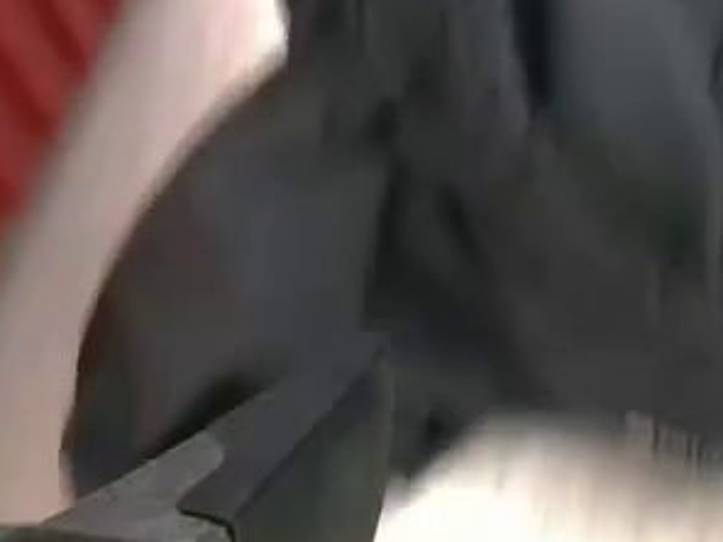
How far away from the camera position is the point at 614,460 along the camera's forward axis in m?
0.262

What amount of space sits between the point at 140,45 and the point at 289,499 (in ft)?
1.034

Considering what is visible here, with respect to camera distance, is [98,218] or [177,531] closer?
[177,531]

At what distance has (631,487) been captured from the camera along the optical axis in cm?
25.8

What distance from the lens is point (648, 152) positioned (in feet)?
0.567

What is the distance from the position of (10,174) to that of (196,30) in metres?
0.121

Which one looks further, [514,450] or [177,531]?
[514,450]

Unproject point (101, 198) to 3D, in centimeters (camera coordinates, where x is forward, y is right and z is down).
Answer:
(33.0, -10.0, -2.9)

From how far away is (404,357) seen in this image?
204 mm

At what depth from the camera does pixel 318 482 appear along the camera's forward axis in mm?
78

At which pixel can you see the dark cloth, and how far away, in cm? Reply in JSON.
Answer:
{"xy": [638, 152], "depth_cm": 17.3}

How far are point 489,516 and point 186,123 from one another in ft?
0.667

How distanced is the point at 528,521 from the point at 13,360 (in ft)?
0.618

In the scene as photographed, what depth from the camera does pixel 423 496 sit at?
0.264 m

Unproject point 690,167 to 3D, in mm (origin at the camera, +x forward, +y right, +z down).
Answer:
(171, 75, -24)

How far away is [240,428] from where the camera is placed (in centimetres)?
7.9

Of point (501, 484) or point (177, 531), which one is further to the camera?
point (501, 484)

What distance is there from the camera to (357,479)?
0.090 m
